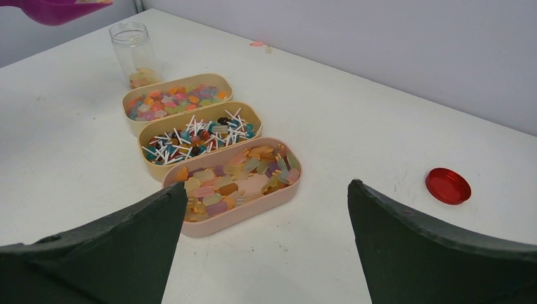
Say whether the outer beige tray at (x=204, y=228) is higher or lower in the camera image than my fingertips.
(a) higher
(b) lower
(b)
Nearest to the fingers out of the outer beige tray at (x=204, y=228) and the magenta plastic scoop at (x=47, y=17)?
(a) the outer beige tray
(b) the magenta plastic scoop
(a)
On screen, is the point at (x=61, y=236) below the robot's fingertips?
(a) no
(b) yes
(b)
